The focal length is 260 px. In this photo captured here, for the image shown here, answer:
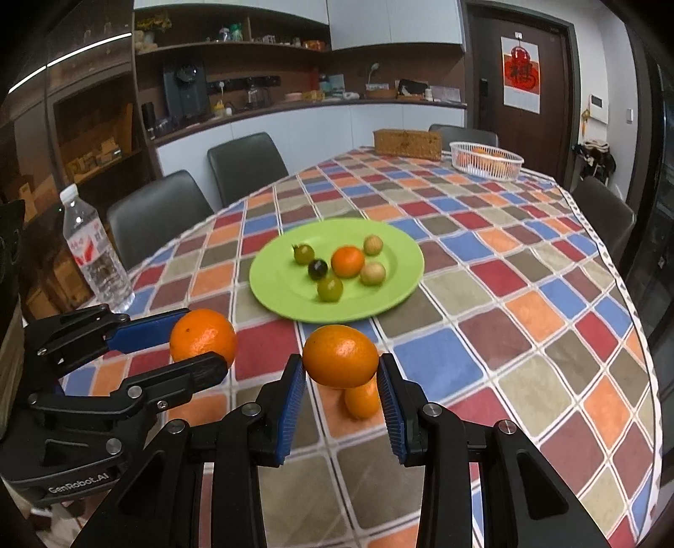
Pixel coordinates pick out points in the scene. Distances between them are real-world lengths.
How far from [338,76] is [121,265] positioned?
7.902 ft

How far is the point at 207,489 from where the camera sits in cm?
13.8

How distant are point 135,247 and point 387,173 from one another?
0.839 meters

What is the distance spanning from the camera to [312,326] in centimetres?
26.6

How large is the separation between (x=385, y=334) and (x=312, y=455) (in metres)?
0.133

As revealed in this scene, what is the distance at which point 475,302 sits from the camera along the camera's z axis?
10.68 inches

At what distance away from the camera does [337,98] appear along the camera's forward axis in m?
1.763

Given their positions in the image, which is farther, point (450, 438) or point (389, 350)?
point (389, 350)

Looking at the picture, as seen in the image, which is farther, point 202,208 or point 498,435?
point 202,208

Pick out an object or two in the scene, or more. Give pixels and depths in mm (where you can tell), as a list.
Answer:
- checked multicolour tablecloth (527, 337): 223 mm
- white mesh basket (485, 162)
- lime-green round plate (274, 291): 295 mm

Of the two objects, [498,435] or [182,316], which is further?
[182,316]

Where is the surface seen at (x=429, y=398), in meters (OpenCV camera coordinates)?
(0.073, 0.089, 0.193)

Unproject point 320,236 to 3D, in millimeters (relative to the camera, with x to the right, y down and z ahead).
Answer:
(-31, -82, 389)

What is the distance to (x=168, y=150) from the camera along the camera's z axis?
0.746 meters

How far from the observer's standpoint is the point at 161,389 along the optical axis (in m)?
0.083

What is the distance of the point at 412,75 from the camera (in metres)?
1.504

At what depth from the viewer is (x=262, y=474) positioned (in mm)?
153

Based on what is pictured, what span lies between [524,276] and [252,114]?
52.06 inches
